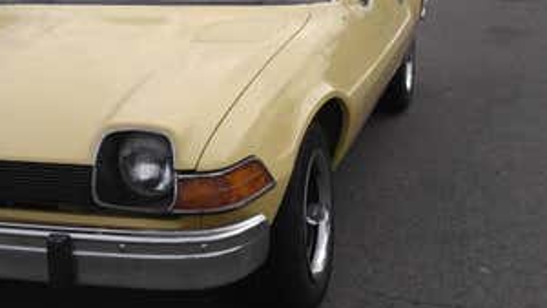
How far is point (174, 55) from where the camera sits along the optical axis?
127 inches

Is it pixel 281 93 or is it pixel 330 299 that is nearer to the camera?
pixel 281 93

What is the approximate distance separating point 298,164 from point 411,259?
3.42 feet

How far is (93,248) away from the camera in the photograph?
2.74m

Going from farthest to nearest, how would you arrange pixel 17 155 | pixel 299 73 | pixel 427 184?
pixel 427 184, pixel 299 73, pixel 17 155

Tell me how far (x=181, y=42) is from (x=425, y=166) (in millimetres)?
2221

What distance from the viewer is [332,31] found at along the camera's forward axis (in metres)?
3.77

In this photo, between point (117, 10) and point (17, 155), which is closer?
point (17, 155)

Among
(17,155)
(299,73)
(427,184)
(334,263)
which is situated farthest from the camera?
(427,184)

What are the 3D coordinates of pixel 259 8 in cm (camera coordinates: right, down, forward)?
(-5, -59, 383)

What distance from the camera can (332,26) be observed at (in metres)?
3.81

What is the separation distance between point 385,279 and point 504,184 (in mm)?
1381

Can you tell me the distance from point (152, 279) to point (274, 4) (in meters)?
1.52

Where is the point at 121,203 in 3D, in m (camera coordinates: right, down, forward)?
(-0.44, 0.14, 2.76)

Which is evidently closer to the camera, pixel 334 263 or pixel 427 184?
pixel 334 263

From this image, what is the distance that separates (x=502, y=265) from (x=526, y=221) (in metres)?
0.54

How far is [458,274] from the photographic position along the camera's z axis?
3921 millimetres

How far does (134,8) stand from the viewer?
151 inches

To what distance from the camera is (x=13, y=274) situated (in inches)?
110

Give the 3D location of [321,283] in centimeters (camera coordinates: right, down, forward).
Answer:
(17, 47, 353)

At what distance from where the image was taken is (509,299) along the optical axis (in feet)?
12.2

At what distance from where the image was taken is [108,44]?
3.34 metres

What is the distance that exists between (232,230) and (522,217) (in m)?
2.13
